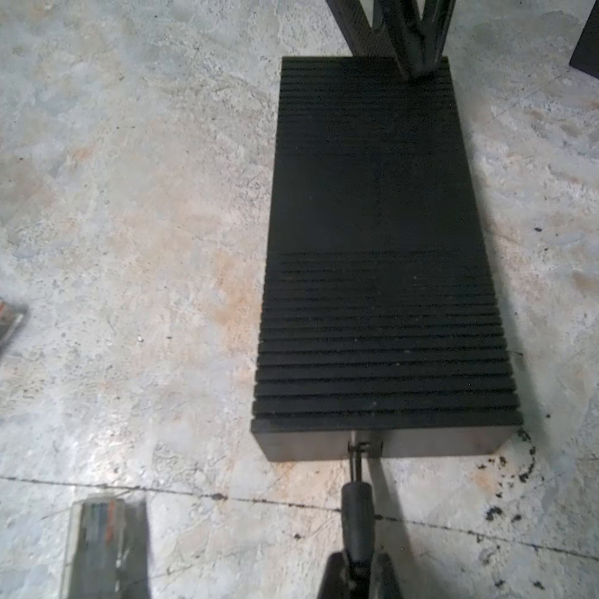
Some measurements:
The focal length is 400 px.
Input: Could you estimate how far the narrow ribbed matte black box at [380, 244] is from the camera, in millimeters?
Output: 119 millimeters.
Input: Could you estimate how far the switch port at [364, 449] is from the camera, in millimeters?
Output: 107 millimeters.
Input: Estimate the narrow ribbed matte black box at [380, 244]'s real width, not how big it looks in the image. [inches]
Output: 2.6 inches.
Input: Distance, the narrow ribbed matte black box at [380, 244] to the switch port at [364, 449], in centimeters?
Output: 5.6 centimeters.
